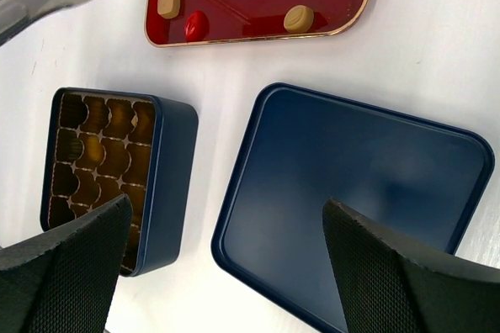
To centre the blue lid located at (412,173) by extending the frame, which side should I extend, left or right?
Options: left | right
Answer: right
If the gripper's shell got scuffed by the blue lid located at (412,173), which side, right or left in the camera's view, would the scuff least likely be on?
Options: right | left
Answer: left
